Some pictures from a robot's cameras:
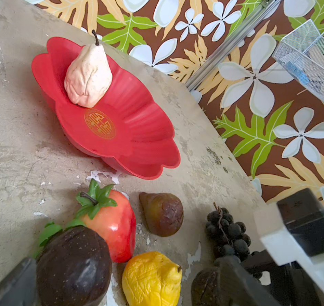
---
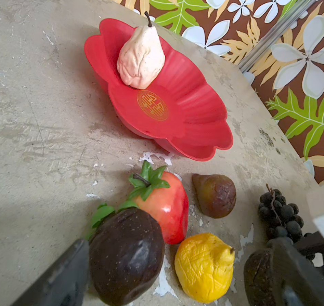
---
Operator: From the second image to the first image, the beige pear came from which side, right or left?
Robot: right
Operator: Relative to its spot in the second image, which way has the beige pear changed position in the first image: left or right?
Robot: left
